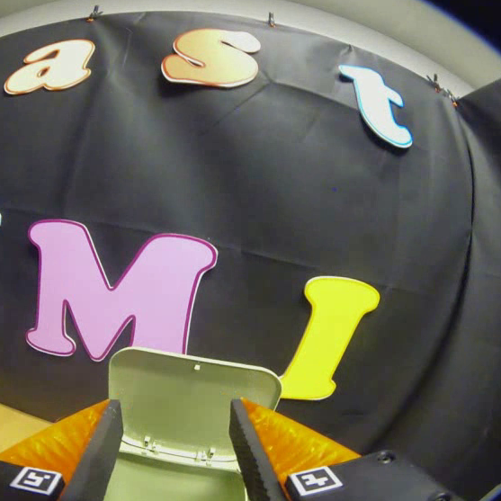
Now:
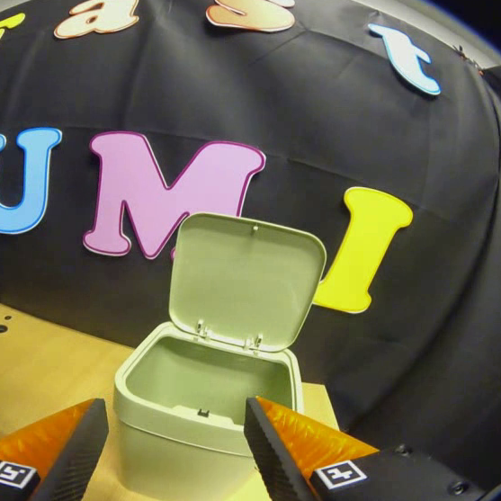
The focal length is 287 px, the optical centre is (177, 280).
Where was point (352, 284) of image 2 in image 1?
[314, 374]
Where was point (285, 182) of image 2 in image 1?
[239, 278]
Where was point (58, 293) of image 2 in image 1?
[6, 381]
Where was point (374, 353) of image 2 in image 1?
[341, 430]
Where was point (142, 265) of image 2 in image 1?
[89, 366]
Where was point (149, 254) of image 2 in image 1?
[95, 357]
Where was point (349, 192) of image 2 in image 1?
[310, 283]
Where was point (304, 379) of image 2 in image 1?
hidden
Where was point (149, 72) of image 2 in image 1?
[93, 146]
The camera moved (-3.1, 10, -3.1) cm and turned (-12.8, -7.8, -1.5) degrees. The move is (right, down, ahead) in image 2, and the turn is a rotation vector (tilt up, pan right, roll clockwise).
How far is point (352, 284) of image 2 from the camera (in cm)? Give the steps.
Same point in image 1: (314, 374)
Lens distortion: too large to triangulate
Depth ≈ 53.4 cm
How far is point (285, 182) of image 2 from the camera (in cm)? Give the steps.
Same point in image 1: (239, 278)
Lens distortion: too large to triangulate
Depth ≈ 48.6 cm
